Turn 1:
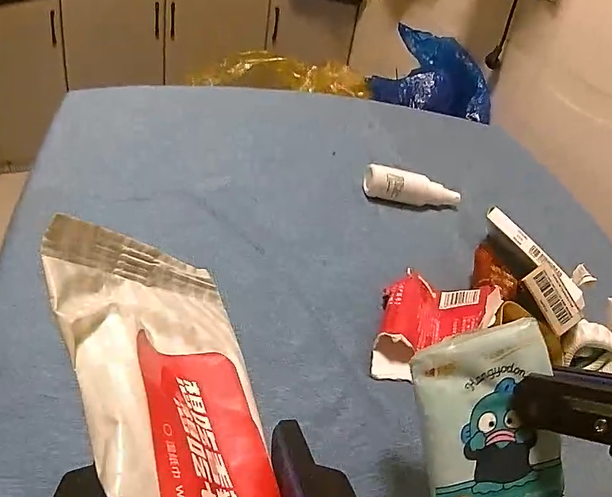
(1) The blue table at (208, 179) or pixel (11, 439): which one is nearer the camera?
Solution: pixel (11, 439)
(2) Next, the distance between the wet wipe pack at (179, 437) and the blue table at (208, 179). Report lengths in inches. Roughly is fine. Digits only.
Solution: 12
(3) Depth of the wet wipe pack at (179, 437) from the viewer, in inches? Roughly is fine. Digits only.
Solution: 3
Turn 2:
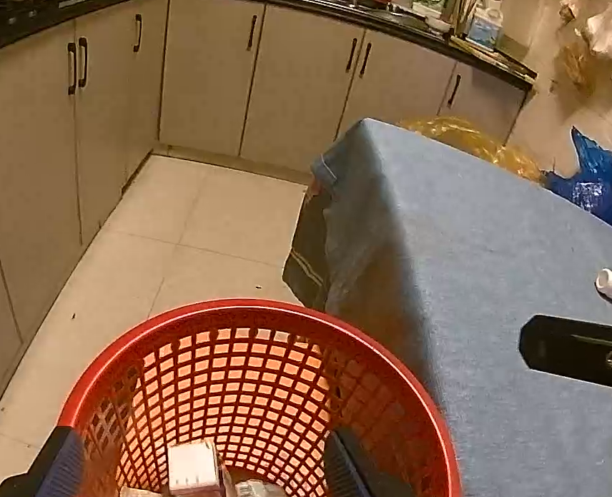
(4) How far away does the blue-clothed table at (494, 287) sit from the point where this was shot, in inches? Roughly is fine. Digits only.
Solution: 15
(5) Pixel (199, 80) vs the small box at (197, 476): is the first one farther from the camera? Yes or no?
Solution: Yes.
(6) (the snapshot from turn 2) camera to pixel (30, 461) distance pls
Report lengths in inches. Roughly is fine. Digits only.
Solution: 28
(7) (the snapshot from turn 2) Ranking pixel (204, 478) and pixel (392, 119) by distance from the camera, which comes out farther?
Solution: pixel (392, 119)
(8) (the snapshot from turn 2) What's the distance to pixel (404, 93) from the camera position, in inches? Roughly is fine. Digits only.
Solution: 64
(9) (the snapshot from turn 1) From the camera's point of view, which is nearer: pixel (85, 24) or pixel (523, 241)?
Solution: pixel (523, 241)
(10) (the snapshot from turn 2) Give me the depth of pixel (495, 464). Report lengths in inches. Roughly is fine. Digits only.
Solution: 9
